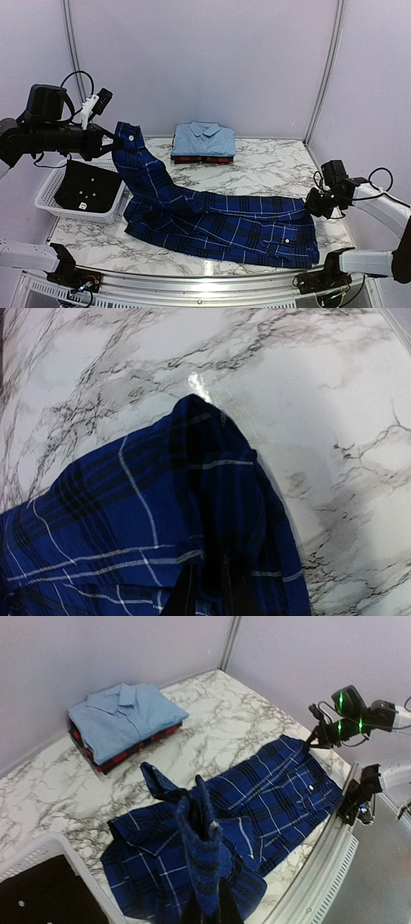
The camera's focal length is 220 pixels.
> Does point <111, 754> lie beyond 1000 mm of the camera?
no
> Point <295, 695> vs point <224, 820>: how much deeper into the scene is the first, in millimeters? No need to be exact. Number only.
344
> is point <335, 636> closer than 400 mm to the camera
no
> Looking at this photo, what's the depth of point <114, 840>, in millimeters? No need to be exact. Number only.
403
